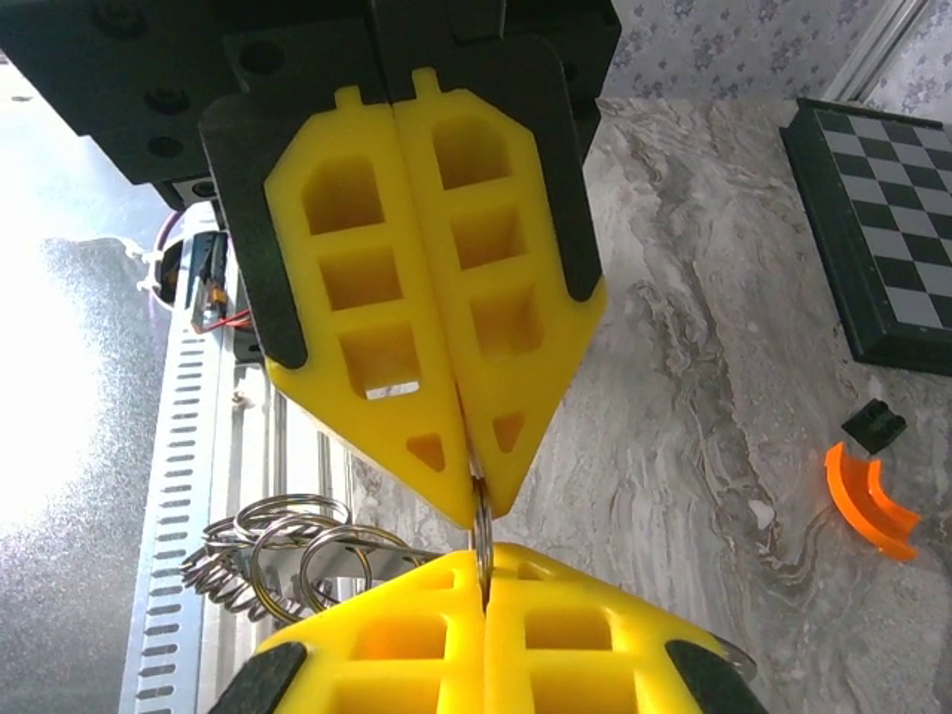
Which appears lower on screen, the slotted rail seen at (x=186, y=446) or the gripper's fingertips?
the gripper's fingertips
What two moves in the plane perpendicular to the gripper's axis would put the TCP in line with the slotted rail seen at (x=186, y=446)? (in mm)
left: 202 mm, then down: 154 mm
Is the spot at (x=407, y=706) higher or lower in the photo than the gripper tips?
lower
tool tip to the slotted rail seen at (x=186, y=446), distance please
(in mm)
368 mm
